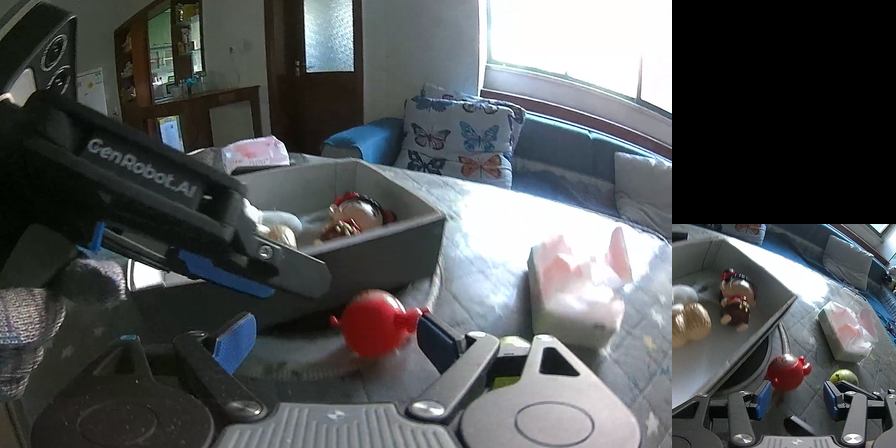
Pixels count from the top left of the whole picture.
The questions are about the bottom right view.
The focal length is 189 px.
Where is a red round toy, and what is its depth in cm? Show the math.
Pixel: (787, 372)
Edges: (775, 357), (799, 384)
Size in the image = √((799 − 775)² + (384 − 357)²) = 36 px
True size ≈ 4.6 cm
Depth = focal length × true size / size in the image = 189 × 4.6 / 36 = 24.1 cm
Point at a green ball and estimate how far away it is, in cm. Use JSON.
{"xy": [844, 376], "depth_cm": 28.2}
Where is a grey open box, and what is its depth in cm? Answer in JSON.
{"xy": [756, 336], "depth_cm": 20.1}
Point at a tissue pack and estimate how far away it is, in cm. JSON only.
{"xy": [845, 331], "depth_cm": 35.8}
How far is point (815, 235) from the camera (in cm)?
172.7
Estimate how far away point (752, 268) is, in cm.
30.8
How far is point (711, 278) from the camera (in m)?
0.311
